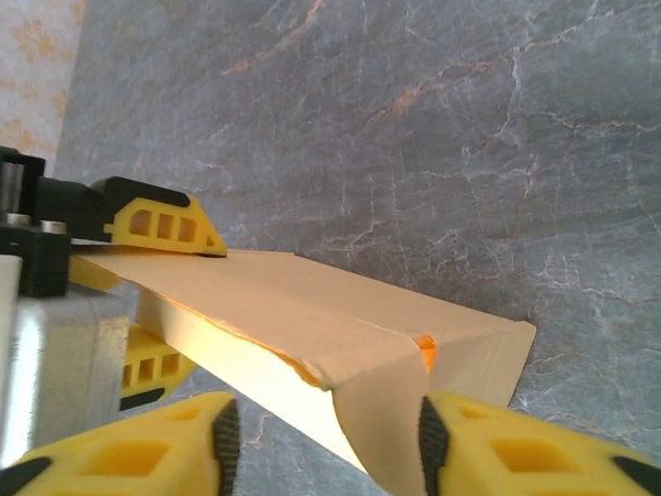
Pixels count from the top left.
<question>Depth check: is the surface at x=533, y=292 in front of the surface at x=99, y=124 from the camera's point of view? Yes or no?</question>
<answer>Yes</answer>
<question>Give the depth of the surface at x=55, y=319 relative to the camera. Round it. Spell it out.</question>
<answer>Ten centimetres</answer>
<question>how much further is the surface at x=226, y=112 than the surface at x=463, y=400 from the cam
Round it. Spell it out.</question>
<answer>Twenty-seven centimetres</answer>
